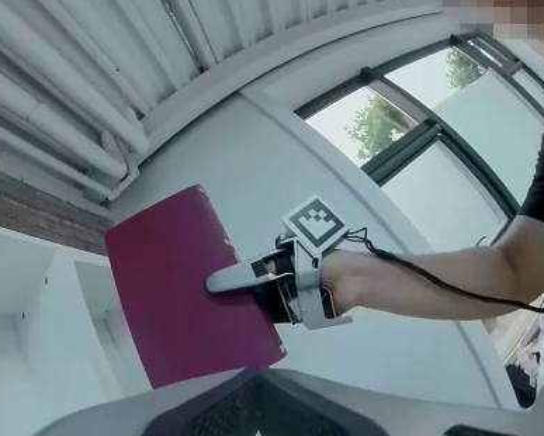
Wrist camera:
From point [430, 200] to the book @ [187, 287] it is 139.3 centimetres.
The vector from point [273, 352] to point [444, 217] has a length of 135.1 centimetres.
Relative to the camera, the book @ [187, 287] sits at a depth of 24.0 centimetres.
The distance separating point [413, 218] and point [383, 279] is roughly 111.3 centimetres.
